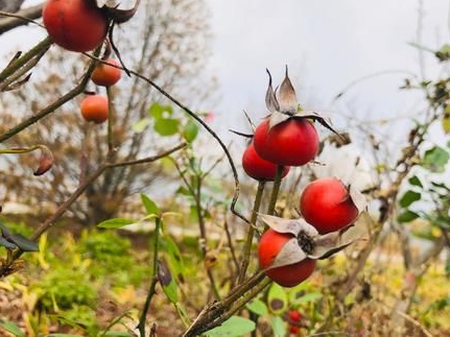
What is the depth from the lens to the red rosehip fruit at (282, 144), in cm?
19.6
